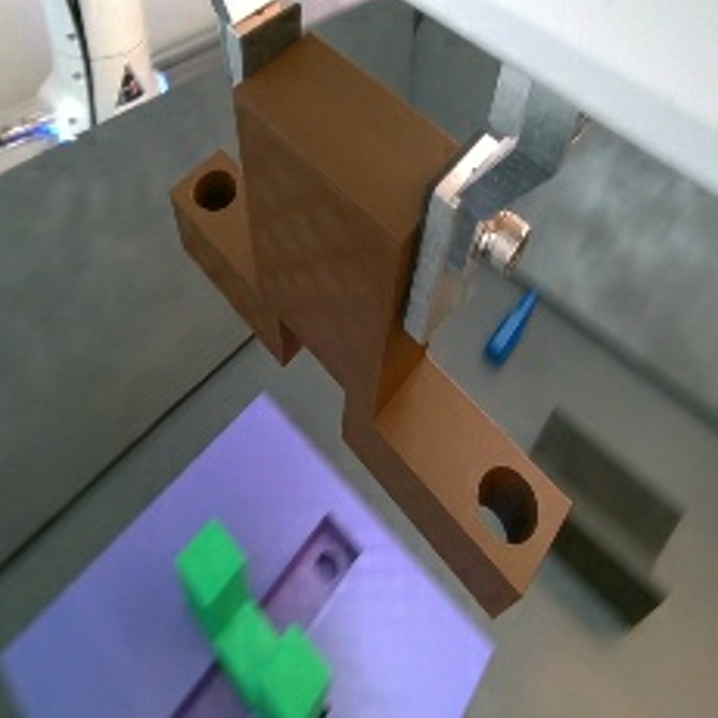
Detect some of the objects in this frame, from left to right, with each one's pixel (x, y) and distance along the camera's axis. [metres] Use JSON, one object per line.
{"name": "purple plastic board", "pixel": [119, 641], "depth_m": 0.316}
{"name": "green plastic block", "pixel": [212, 567], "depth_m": 0.291}
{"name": "green plastic block", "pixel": [243, 648], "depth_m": 0.310}
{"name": "green plastic block", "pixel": [296, 676], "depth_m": 0.263}
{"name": "purple plastic board", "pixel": [299, 595], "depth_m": 0.360}
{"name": "blue plastic piece", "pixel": [514, 324], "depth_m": 0.543}

